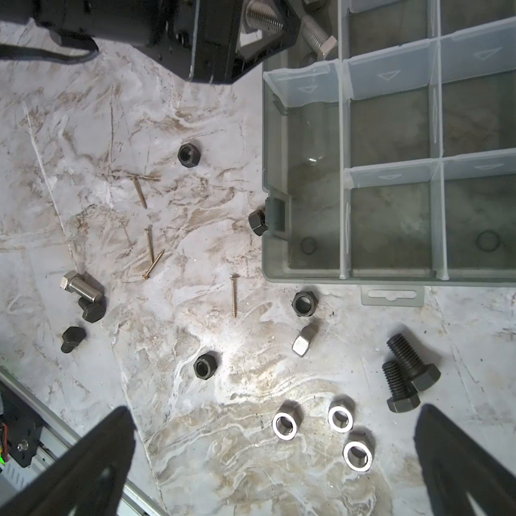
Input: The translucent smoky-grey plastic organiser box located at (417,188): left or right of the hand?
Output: right
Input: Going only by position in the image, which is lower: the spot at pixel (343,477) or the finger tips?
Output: the spot at pixel (343,477)
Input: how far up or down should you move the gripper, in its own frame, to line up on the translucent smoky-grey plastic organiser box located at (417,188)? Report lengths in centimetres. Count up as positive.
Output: 2.6
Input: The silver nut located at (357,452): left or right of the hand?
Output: right
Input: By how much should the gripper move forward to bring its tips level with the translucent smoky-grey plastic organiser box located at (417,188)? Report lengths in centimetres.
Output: 17.5
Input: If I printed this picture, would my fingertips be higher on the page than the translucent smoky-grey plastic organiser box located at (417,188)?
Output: no
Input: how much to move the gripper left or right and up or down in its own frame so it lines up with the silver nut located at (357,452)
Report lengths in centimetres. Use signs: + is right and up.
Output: 7.3, -17.1
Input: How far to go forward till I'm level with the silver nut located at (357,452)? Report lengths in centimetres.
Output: 9.2
